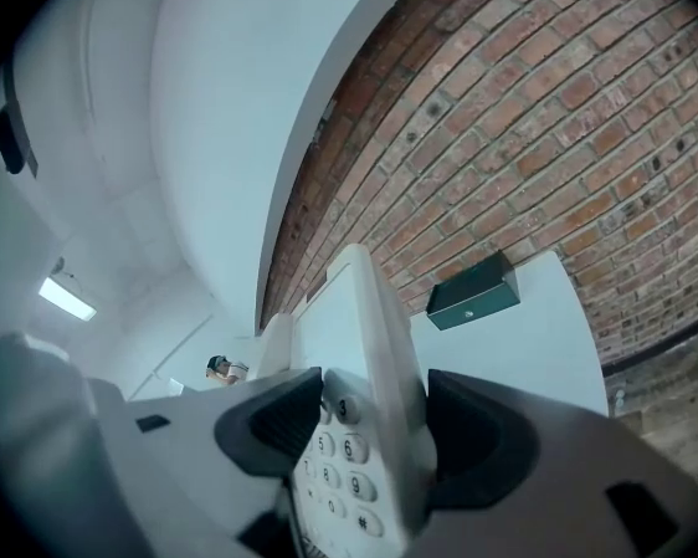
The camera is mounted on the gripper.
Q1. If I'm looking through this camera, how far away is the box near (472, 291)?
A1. About 40.8 centimeters.

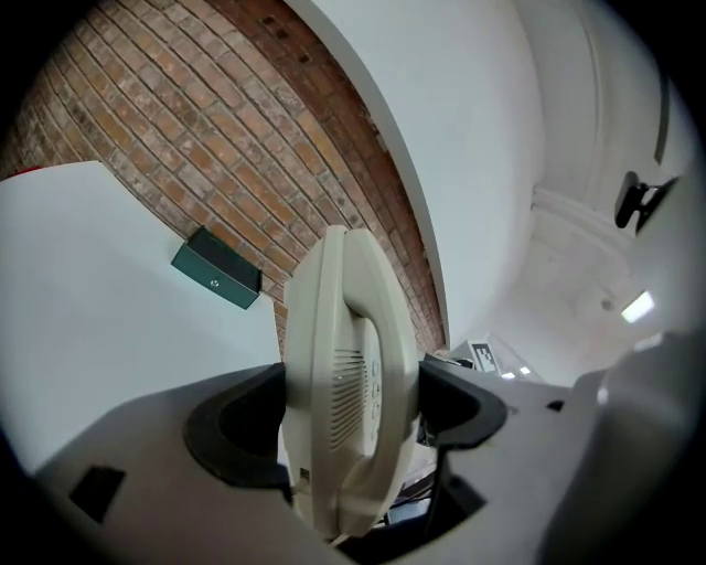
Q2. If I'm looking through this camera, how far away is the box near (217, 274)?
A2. About 36.2 centimeters.

